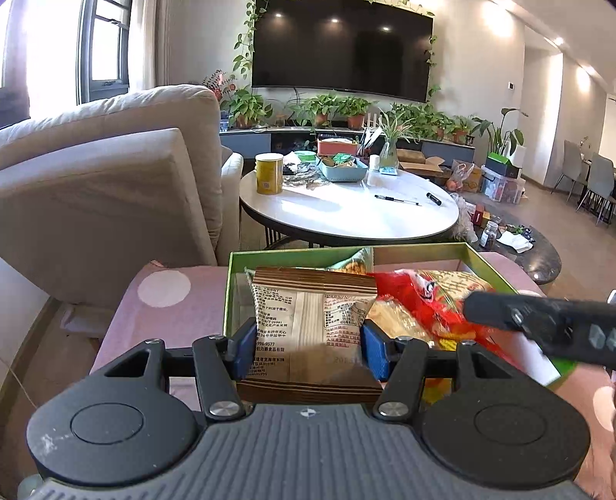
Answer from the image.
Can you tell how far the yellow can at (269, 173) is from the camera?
0.840 meters

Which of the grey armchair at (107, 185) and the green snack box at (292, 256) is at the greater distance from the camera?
The grey armchair

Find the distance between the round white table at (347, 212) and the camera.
0.784 meters

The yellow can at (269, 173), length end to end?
0.132 meters

